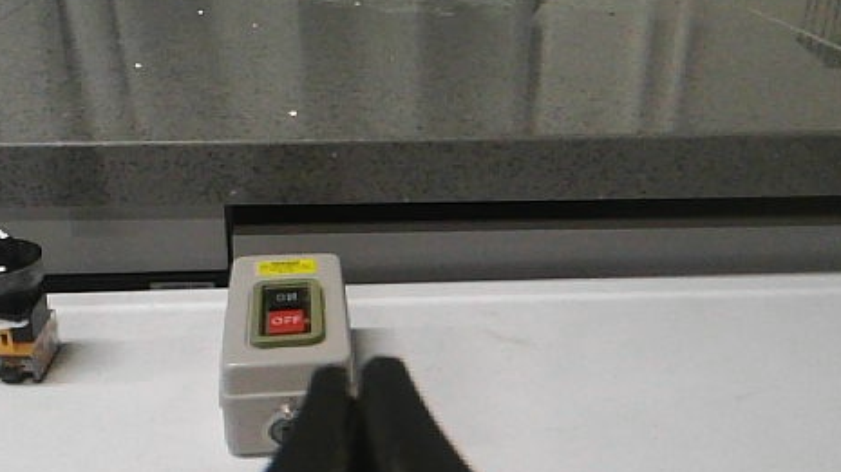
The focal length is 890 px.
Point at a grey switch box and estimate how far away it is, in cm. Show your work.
Pixel: (286, 320)
Opposite edges: (221, 354), (351, 354)
Size in pixels = 351 - 221 = 130 px
True size ≈ 5.7 cm
Distance from the camera = focal length · true size / size in pixels = 890 · 5.7 / 130 = 39.0 cm
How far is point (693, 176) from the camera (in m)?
0.520
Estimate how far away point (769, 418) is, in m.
0.427
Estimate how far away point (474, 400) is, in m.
0.438
